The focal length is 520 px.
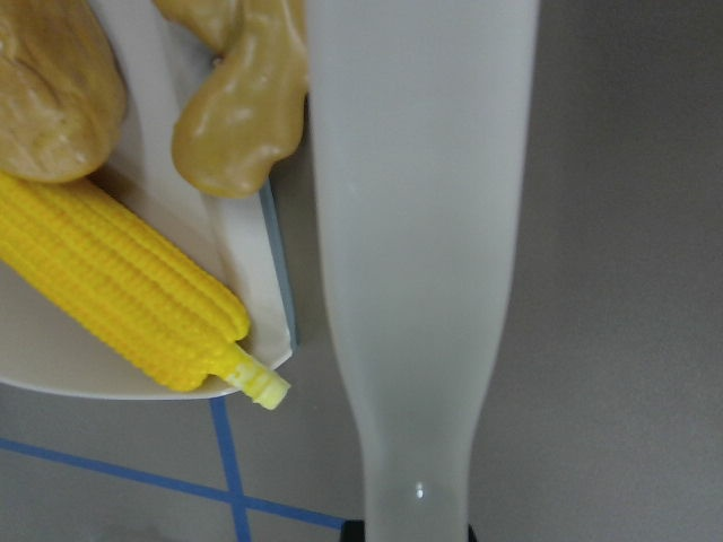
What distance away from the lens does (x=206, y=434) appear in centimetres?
29.6

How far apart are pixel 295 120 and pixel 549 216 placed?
9.6cm

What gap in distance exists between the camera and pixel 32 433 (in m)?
0.35

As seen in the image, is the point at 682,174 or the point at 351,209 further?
the point at 682,174

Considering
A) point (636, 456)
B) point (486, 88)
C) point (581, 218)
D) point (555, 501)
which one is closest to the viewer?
point (486, 88)

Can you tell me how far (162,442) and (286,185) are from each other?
190 mm

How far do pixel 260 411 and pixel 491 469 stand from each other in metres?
0.12

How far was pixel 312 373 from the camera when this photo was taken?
10.00 inches

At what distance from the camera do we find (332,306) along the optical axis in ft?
0.39

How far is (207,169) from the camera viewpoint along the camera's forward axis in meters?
0.17

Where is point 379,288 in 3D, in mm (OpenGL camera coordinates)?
(3, -4, -110)

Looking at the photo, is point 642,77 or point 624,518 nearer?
point 642,77

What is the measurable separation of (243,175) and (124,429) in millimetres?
219

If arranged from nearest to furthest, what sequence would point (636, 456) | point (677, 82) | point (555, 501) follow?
point (677, 82)
point (636, 456)
point (555, 501)

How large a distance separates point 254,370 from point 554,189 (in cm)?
13.4

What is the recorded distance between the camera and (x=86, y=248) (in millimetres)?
197

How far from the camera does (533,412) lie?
228mm

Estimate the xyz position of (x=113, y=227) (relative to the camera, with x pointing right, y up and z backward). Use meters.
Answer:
(-0.096, 0.016, -0.201)

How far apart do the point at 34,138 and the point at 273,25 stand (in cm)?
9.0

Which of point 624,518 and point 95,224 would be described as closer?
point 95,224

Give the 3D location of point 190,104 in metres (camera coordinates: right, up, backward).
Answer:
(-0.055, 0.052, -0.166)

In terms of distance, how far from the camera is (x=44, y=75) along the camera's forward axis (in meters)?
0.16

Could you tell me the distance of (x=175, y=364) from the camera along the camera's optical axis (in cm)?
20.1
